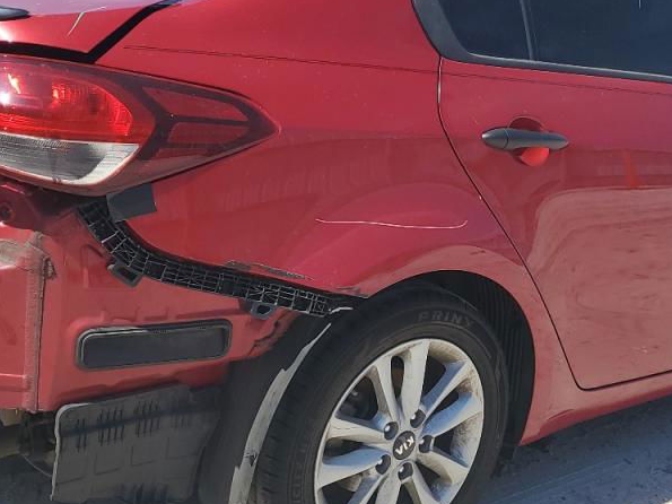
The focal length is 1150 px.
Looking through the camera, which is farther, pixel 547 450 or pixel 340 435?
pixel 547 450

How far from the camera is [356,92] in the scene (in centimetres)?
260

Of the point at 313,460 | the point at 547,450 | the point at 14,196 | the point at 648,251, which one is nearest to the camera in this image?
the point at 14,196

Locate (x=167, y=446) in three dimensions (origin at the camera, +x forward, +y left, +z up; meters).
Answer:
(2.58, 0.37, -0.43)

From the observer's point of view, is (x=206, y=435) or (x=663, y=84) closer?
(x=206, y=435)

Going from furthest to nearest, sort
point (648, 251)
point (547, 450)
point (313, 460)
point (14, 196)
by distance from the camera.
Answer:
point (547, 450)
point (648, 251)
point (313, 460)
point (14, 196)

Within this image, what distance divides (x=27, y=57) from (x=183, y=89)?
304mm

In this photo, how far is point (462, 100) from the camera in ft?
9.13

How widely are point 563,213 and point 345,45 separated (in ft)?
2.58

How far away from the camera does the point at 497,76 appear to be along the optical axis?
9.41 ft

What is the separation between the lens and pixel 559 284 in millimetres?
3076

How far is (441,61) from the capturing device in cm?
277

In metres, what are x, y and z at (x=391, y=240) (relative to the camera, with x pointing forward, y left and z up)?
(2.64, -0.13, 0.03)

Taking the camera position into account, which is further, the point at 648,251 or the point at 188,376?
the point at 648,251

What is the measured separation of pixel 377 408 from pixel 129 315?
0.75m

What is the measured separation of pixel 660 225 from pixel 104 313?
1.68 m

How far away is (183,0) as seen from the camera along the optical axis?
2486mm

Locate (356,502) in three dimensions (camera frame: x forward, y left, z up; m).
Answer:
(2.86, -0.05, -0.62)

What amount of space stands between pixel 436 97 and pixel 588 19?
67 centimetres

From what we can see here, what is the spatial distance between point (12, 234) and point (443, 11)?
1.17m

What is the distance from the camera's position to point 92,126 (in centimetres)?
224

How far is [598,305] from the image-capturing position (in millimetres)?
3211

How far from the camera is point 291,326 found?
2616 millimetres
